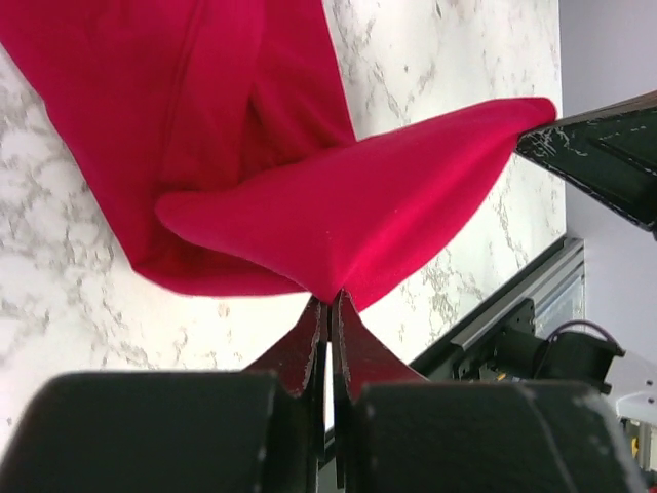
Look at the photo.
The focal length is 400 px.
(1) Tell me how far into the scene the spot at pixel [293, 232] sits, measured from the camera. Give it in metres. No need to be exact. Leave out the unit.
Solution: 0.16
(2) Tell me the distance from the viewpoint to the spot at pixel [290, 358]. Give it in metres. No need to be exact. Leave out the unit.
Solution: 0.08
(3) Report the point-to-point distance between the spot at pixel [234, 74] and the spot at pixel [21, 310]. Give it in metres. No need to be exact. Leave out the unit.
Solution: 0.20
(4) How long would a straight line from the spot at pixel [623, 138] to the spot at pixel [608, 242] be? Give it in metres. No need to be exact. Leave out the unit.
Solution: 0.61
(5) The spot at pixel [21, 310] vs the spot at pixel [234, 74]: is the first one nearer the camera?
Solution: yes
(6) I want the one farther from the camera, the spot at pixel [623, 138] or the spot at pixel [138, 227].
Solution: spot at pixel [138, 227]
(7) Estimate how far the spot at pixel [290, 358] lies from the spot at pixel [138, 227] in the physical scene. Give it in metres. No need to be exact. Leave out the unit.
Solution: 0.21
